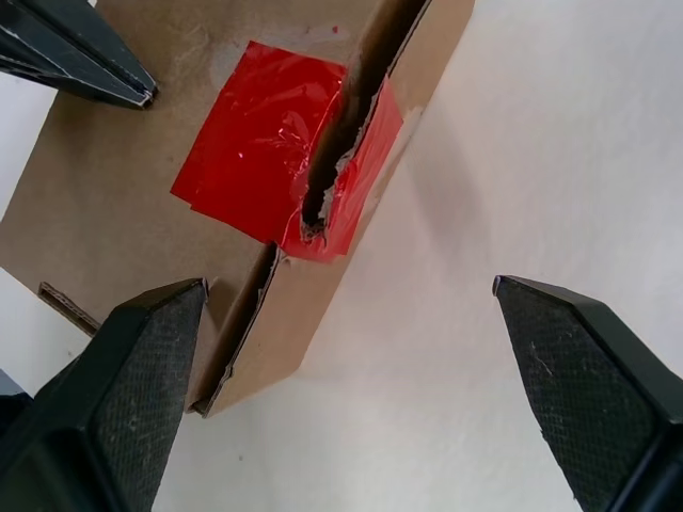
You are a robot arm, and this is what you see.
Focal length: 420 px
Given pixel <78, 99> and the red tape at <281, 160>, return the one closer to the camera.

the red tape at <281, 160>

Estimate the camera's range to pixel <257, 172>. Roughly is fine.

10 centimetres

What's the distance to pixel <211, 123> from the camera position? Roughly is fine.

10 centimetres

